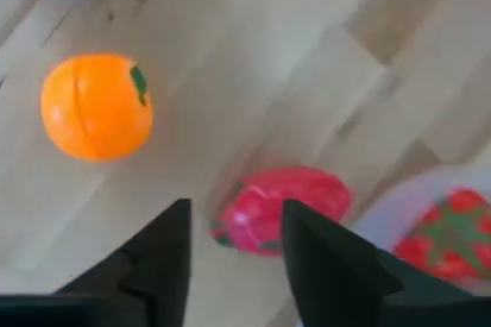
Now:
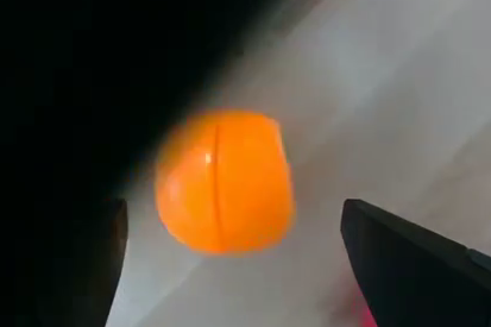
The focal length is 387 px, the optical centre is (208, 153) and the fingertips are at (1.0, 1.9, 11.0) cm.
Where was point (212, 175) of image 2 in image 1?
[75, 97]
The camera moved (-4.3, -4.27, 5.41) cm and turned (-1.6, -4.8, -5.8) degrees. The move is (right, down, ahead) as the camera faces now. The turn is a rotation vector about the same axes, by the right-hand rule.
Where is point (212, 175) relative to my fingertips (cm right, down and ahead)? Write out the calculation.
In image 1: (75, 97)
Lens distortion: small
Corrected for the turn = (75, 97) rotated by (1.6, 4.8, 5.8) degrees = (116, 76)
Shift in y = 76 - 175 = -99 px
Pixels from centre = 76 - 153 = -77 px
Depth = (focal length * move down - pixels from centre * move ahead) / shift = (387 * (-4.27) - (-77) * 5.41) / (-99) = (-1652.49 - (-416.57)) / (-99) = -1235.92 / (-99) = 12.5 cm
Right of the camera = (x - centre x) * depth / focal length = (212 - 208) * 12.5 / 387 = 0.1 cm
Down from the camera = (y - centre y) * depth / focal length = (175 - 153) * 12.5 / 387 = 0.7 cm
From the fingertips = (right, down, depth) - fingertips = (0.1, 0.7, 12.5) - (1.0, 1.9, 11.0) = (-0.9, -1.2, 1.5) cm
Would closing now pinch that exact spot? no
